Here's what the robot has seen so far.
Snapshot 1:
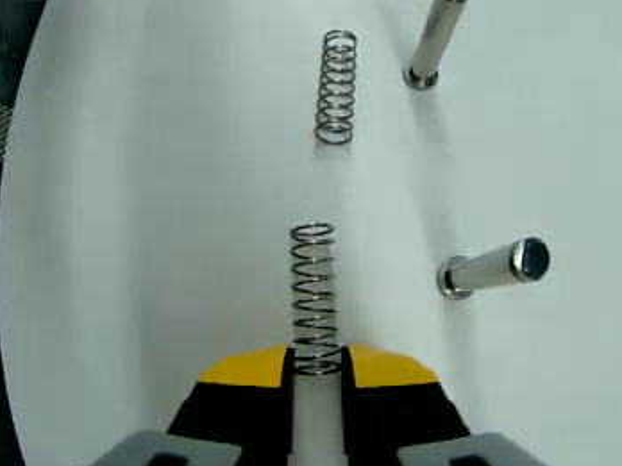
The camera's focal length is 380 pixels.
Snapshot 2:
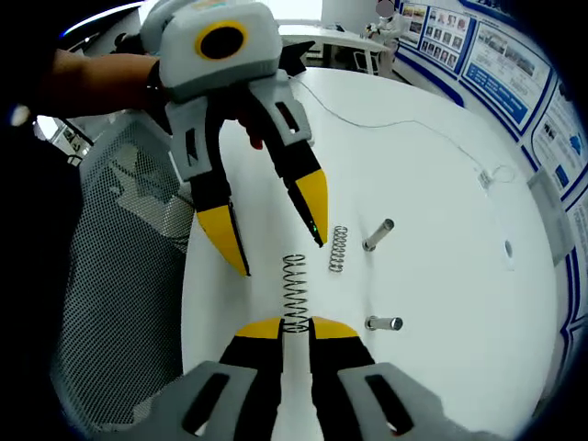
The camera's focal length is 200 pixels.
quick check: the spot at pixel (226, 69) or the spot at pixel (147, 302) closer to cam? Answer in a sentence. The spot at pixel (226, 69) is in front.
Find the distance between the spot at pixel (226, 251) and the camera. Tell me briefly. Maybe 11.0 cm.
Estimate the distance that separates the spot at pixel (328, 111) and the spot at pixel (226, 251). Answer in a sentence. The distance is about 37.5 cm.
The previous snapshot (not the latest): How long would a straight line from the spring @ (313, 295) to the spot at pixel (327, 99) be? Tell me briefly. Somewhere around 8.4 cm.
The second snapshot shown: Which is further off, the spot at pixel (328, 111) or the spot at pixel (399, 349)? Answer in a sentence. That would be the spot at pixel (328, 111).
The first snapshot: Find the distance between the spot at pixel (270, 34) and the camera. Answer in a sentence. It's 16.6 cm away.
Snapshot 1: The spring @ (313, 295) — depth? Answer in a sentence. It's roughly 14.1 cm from the lens.
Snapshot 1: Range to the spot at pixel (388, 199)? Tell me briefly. Somewhere near 14.8 cm.
